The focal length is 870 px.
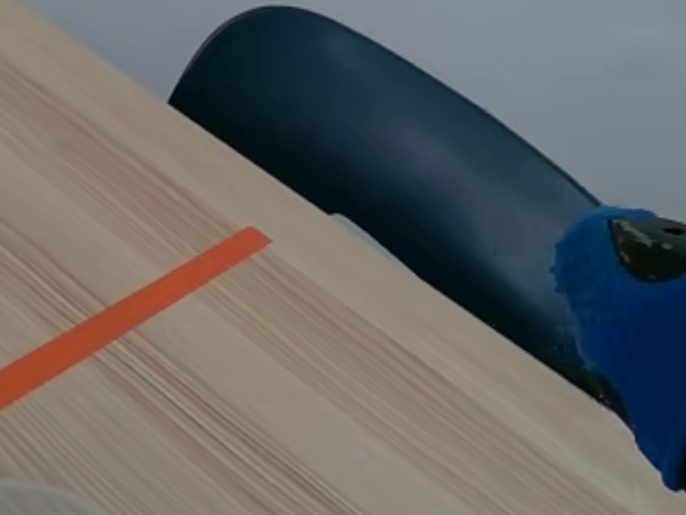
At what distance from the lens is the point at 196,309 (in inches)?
20.14

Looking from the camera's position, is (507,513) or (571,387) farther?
(571,387)

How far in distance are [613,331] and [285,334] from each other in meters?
0.421

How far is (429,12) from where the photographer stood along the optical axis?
49.66 inches

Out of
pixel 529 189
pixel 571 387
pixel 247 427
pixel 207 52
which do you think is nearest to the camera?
pixel 247 427

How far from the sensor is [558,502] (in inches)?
19.74

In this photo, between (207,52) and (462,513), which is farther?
(207,52)

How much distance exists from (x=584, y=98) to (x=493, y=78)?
16.4cm

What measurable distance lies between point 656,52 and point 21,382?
1209 millimetres

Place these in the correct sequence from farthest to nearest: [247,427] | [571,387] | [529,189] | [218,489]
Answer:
[529,189]
[571,387]
[247,427]
[218,489]

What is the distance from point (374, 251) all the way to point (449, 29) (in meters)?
0.757

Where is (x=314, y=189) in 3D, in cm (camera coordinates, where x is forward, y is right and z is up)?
(70.0, -2.4, 5.5)

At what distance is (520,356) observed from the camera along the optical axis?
0.591 metres

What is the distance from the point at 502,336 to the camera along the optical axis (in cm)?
60.0

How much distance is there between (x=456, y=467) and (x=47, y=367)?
0.748 feet

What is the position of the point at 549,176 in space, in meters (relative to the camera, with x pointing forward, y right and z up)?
(0.657, 0.154, 0.061)

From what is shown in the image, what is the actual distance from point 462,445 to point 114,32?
2.882 ft

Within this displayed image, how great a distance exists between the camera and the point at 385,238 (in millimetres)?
687

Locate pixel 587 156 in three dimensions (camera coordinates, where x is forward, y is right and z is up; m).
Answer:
(1.482, 0.410, 0.171)

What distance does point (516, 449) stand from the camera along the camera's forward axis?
1.711ft

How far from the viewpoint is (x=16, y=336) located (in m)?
0.447

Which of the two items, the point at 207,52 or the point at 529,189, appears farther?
the point at 207,52

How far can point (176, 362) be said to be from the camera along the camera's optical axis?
474 millimetres
